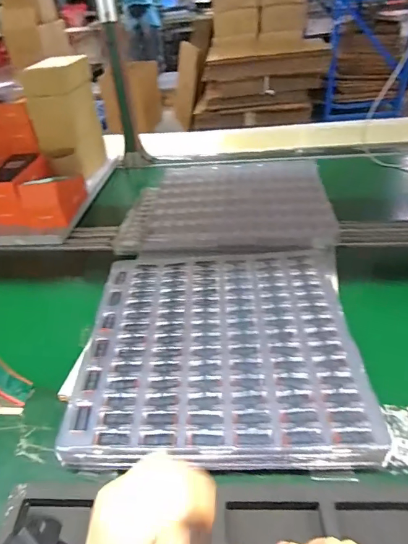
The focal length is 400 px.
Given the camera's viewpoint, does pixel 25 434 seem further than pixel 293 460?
Yes

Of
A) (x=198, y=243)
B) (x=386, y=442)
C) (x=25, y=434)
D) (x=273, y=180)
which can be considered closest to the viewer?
(x=386, y=442)

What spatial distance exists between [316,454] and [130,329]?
31.9cm

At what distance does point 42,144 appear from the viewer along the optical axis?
3.783 feet

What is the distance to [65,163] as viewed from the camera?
104.7 cm

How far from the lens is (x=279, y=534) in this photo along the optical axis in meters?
0.43

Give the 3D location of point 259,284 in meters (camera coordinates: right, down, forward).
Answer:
(0.094, 0.023, 0.696)

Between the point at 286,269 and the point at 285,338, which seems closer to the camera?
the point at 285,338

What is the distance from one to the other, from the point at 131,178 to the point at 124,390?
95.3cm

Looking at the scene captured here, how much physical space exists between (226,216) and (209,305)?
272mm

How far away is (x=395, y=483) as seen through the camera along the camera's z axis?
442 mm

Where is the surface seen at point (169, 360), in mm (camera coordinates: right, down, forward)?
(-50, 127, 566)

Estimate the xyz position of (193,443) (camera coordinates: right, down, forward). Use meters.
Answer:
(-0.013, 0.204, 0.464)

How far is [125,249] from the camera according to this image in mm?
883

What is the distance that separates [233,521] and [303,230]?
54.9 cm

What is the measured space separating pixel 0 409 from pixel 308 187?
0.80m

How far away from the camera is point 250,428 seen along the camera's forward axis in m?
0.47

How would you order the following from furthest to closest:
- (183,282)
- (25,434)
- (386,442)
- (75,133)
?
(75,133) → (183,282) → (25,434) → (386,442)

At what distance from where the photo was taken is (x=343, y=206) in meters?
1.65

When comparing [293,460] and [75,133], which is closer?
[293,460]

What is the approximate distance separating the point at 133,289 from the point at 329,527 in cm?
46.1

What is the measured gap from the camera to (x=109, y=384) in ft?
1.77

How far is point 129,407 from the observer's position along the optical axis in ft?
1.66
